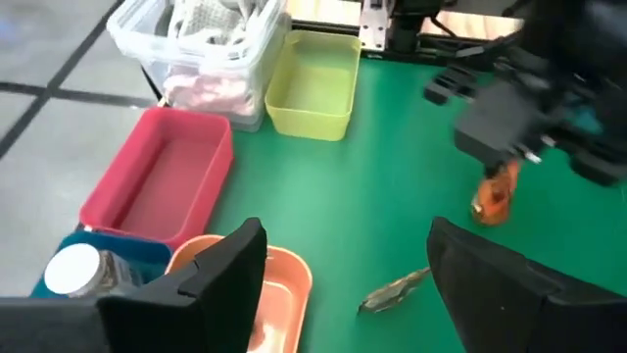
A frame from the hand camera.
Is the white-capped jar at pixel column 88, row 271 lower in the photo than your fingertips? Yes.
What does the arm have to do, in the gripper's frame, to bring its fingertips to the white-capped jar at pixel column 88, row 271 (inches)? In the gripper's own frame, the offset from the fingertips to the white-capped jar at pixel column 88, row 271 is 8.6 inches to the left, 4.8 inches down and 5.7 inches forward.
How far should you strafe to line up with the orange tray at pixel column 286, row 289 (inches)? Close to 1.8 inches to the left.
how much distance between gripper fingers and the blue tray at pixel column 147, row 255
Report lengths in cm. The fingertips are 34.9 centimetres from the blue tray at pixel column 147, row 255.
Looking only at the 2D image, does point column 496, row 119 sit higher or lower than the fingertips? Point column 496, row 119 is higher in the 2D image.
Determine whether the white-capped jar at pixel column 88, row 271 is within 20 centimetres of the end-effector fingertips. no
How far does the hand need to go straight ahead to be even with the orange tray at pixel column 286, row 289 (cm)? 21.7 centimetres in the pointing direction.
